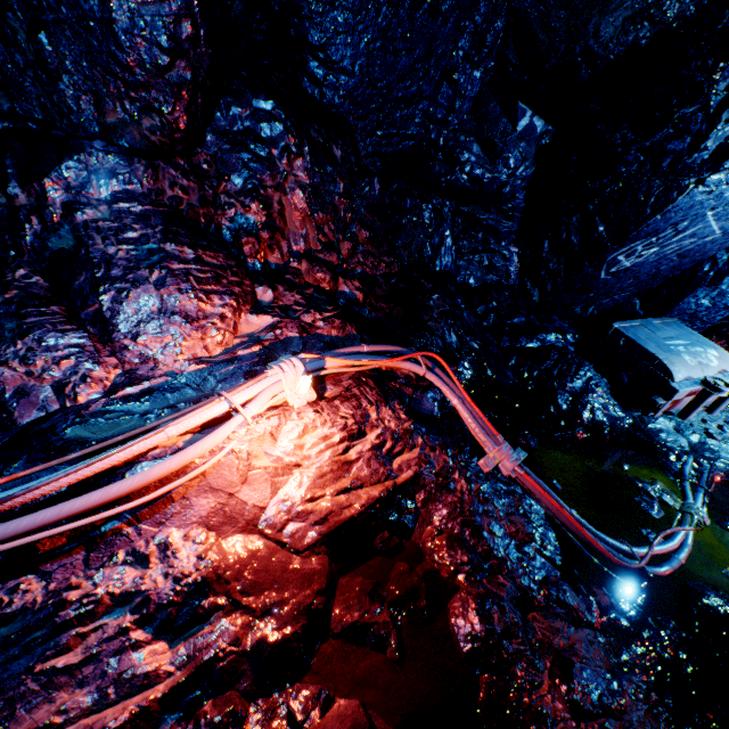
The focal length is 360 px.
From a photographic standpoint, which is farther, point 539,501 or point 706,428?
point 706,428

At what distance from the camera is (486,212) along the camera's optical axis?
14.2ft

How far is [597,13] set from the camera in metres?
2.55

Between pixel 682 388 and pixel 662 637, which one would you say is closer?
pixel 662 637

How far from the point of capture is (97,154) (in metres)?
2.44

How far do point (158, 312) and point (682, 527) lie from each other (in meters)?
4.47

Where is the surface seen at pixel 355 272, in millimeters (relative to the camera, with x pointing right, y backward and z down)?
(-88, -3742, -941)

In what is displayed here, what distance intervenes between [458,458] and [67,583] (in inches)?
96.2

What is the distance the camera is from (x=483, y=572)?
2.38m

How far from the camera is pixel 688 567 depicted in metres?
2.83

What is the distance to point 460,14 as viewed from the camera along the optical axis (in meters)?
2.71

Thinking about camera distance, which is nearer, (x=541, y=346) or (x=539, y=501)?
(x=539, y=501)

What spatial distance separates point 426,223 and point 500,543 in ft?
10.0

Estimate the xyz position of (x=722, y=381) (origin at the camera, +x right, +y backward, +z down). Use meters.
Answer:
(4.24, -4.31, 0.20)

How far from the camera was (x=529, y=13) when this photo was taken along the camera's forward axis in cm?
271

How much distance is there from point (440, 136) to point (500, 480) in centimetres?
313

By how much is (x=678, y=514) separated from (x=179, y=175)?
5.12 metres

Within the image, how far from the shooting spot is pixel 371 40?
282 centimetres

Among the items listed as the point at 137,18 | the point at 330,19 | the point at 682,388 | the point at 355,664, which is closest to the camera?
the point at 355,664

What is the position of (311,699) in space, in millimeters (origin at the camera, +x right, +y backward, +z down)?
(-237, -1631, 1501)

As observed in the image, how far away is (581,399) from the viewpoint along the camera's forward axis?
4.22 metres

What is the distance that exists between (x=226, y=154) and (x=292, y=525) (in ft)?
9.48

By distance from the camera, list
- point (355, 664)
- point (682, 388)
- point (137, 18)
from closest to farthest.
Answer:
point (355, 664) < point (137, 18) < point (682, 388)
